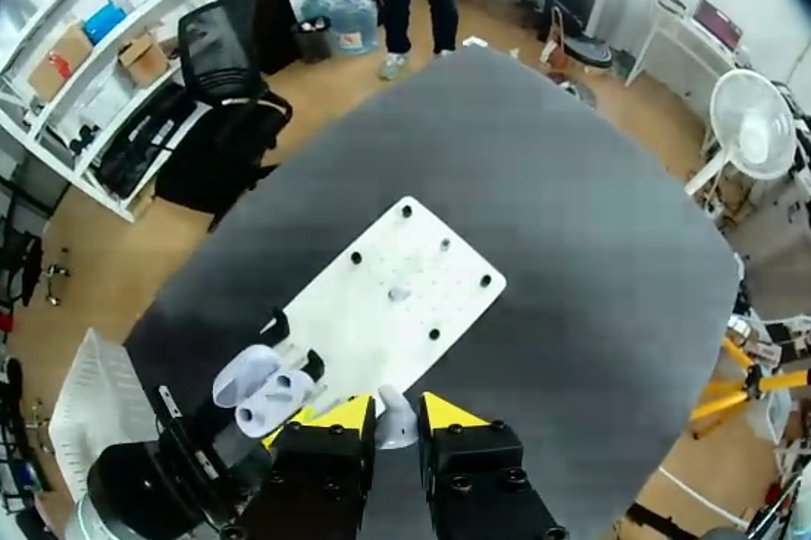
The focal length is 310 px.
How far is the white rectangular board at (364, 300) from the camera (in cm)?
34.5
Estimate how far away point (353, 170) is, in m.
0.393
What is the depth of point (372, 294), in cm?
33.8
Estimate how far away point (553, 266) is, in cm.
33.9
